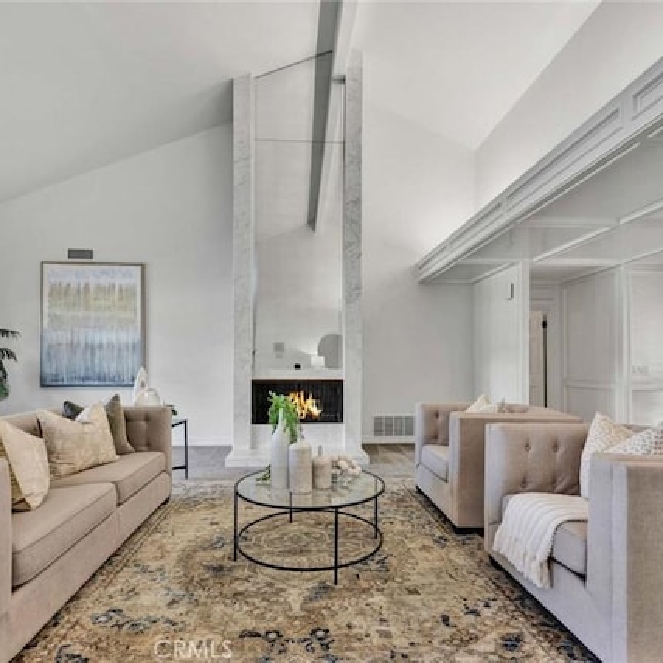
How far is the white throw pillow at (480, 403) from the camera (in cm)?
359.6
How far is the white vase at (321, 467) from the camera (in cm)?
265.0
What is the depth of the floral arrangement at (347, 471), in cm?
284.3
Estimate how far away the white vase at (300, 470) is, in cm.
260.9
